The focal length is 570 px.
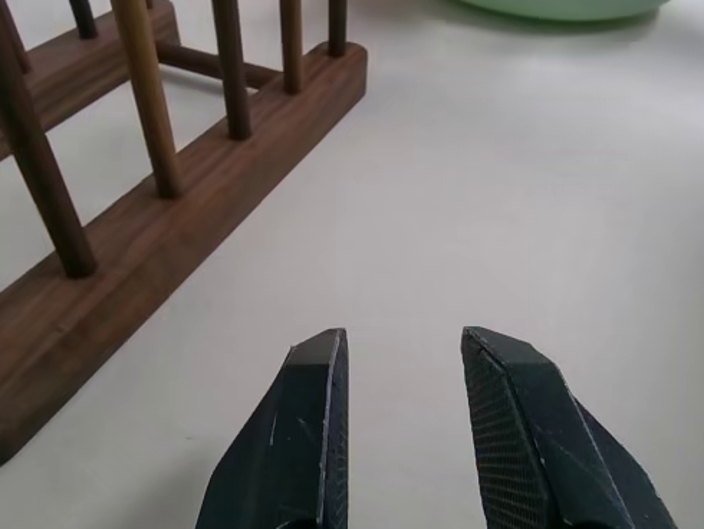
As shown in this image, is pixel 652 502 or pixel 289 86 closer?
pixel 652 502

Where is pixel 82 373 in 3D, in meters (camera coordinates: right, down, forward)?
(-0.069, 0.028, 0.143)

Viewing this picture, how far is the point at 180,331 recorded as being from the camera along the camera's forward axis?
159mm

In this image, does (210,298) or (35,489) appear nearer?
(35,489)

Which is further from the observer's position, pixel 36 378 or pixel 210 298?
pixel 210 298

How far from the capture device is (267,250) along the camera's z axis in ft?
0.606

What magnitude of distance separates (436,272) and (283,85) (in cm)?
9.9

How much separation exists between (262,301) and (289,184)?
5.7 centimetres

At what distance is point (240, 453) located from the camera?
0.222 feet

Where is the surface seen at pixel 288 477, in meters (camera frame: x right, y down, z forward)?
(-0.007, 0.024, 0.063)

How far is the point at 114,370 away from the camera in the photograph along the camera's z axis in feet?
0.489

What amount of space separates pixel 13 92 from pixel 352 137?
0.459 ft

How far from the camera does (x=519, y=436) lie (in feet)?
0.220

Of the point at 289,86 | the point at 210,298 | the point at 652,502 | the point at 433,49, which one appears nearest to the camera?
the point at 652,502

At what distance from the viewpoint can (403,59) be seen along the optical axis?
0.926 feet

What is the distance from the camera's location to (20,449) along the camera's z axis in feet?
0.432

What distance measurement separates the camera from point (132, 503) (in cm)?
12.3

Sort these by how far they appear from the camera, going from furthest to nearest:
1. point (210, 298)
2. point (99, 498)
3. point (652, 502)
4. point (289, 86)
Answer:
point (289, 86) > point (210, 298) > point (99, 498) > point (652, 502)

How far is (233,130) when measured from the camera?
19.5 cm

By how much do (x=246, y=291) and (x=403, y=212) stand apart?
0.064 meters

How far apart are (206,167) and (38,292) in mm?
66

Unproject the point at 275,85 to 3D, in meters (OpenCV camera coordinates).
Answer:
(-0.030, -0.069, 0.224)

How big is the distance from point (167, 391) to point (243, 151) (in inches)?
3.40
